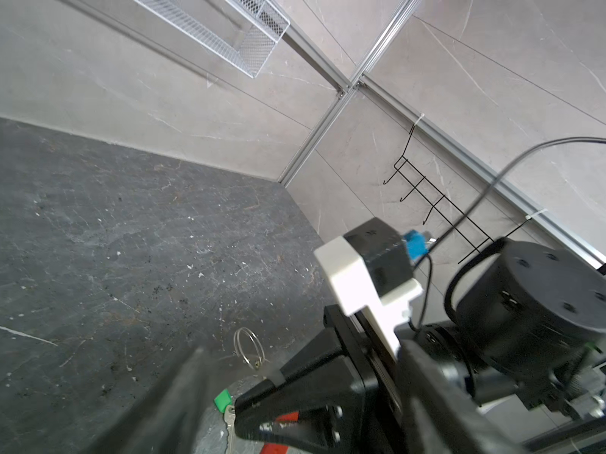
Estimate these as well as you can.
- How far into the scene is the point at (162, 400), counting from the camera?
- Its depth is about 8.0 cm.
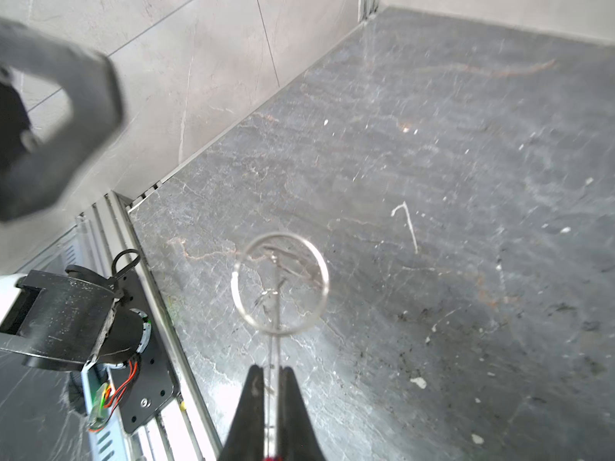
- How far into the scene is the point at (181, 223), counting from the camera?
- Its depth is about 41.4 cm.
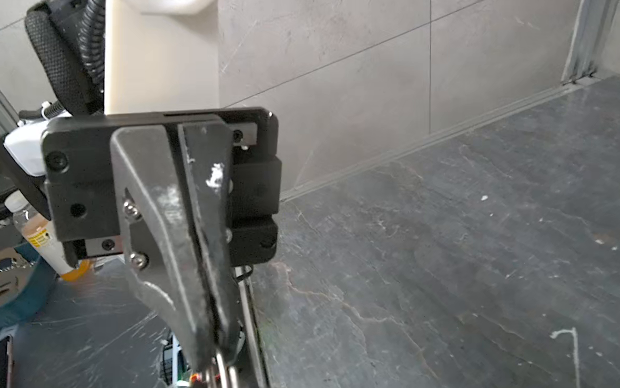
- How far into the scene is the point at (593, 241), counting from the camera?
- Its depth is about 53.4 cm.
